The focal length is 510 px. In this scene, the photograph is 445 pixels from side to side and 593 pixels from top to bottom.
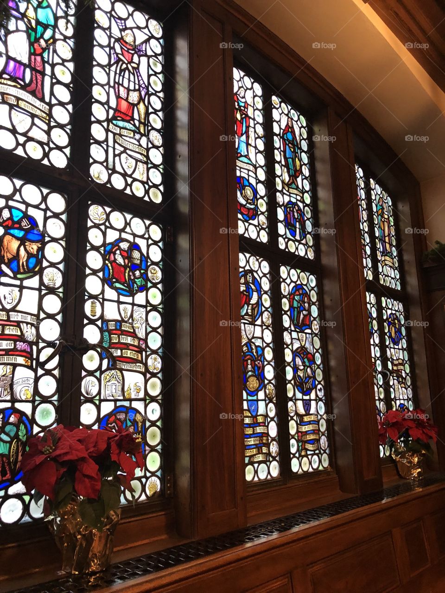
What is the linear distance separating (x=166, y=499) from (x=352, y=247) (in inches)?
103

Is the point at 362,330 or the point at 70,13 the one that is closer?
the point at 70,13

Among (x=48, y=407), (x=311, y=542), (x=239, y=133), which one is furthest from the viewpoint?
(x=239, y=133)

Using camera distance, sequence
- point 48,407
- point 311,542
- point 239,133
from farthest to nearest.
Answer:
point 239,133
point 311,542
point 48,407

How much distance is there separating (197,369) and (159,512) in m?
0.71

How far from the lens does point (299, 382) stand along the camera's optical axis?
11.7 ft

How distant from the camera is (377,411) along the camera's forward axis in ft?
14.5

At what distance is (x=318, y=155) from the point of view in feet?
14.1

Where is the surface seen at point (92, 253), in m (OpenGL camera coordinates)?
(-0.62, 0.21, -2.41)

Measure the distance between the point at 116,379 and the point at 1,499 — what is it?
69cm

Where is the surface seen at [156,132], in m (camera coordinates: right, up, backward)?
(-0.38, 0.96, -2.94)

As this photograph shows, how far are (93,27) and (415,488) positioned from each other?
3682 millimetres

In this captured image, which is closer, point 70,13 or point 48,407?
point 48,407

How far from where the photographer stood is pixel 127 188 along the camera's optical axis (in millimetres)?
2686

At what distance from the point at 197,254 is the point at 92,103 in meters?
0.94

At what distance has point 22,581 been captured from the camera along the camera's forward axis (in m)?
1.84

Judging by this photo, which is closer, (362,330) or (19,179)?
(19,179)

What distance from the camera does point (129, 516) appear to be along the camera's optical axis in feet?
7.55

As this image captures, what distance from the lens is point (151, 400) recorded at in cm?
254

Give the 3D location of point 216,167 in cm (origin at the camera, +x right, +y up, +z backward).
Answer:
(-4, 77, -301)

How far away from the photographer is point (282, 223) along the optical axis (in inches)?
149

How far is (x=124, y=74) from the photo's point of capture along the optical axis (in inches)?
111

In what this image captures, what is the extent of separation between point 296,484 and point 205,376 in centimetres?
121
